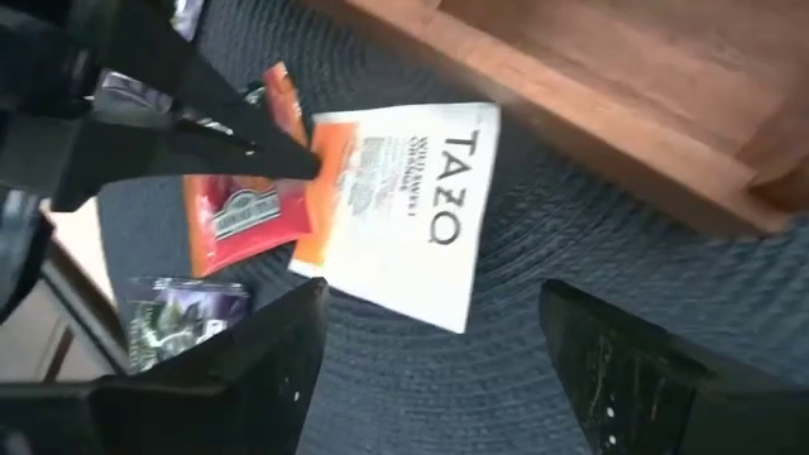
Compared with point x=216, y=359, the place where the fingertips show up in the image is higher.
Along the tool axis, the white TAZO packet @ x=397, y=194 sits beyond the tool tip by 2 inches.
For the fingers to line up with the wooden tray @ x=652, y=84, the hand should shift 2 inches to the right.
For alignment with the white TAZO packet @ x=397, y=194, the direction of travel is left.
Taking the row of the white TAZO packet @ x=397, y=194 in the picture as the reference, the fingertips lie below it.
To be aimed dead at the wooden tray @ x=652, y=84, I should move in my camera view up.
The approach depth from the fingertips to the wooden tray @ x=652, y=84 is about 1 inch.
